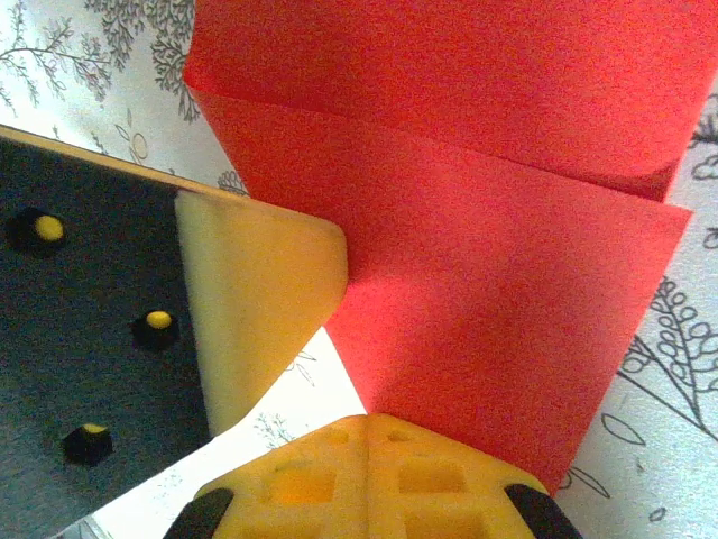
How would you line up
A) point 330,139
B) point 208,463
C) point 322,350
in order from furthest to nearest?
point 208,463 > point 322,350 > point 330,139

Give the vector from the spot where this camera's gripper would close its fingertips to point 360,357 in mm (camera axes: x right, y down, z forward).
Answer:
(-2, -17, 1)

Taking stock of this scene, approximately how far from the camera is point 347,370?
0.099 metres

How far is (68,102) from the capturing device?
144 millimetres

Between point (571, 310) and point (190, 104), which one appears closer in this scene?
point (571, 310)

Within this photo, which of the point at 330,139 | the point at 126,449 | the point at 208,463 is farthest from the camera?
the point at 208,463

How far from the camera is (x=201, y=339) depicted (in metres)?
0.059

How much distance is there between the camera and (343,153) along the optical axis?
8.1 cm

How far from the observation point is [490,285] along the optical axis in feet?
0.237

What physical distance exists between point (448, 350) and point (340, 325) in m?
0.025

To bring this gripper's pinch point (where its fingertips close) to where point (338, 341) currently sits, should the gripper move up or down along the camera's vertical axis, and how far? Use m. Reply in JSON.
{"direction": "up", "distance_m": 0.019}

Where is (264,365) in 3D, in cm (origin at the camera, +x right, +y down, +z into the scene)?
(-1.5, 1.5, 6.7)

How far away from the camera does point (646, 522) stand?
6.9cm

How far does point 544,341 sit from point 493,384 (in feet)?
0.042

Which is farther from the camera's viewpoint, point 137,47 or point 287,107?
point 137,47

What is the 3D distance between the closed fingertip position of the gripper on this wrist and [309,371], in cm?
2.3

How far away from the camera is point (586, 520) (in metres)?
0.075

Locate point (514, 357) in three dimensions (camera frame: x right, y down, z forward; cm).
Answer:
(2.5, 1.5, 7.3)

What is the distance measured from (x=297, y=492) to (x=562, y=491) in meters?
0.046

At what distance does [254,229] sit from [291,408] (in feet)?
0.226

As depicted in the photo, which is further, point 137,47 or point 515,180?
point 137,47

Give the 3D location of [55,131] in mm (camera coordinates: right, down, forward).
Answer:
(-110, -49, 156)

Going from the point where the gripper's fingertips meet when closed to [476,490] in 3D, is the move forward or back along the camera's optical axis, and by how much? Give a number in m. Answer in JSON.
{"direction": "back", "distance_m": 0.031}

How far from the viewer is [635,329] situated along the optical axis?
0.062 m

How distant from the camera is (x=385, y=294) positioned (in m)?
0.085

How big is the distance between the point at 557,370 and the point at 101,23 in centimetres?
14.3
